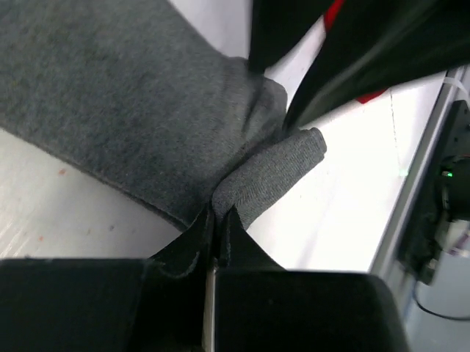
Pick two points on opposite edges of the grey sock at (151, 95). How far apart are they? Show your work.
Actual size ≈ 8.9 cm
Opposite edges: (103, 182), (191, 25)
Size in the image = √((191 − 103)² + (182 − 25)²) = 180 px
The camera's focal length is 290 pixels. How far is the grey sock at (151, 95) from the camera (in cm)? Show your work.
Distance from the camera = focal length × actual size ÷ size in the image = 290 × 8.9 ÷ 180 = 14.3 cm
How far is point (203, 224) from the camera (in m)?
0.11
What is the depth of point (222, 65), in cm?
15.3
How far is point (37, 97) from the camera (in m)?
0.11
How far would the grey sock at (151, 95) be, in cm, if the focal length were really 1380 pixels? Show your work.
Distance from the camera = focal length × actual size ÷ size in the image = 1380 × 8.9 ÷ 180 = 68.2 cm
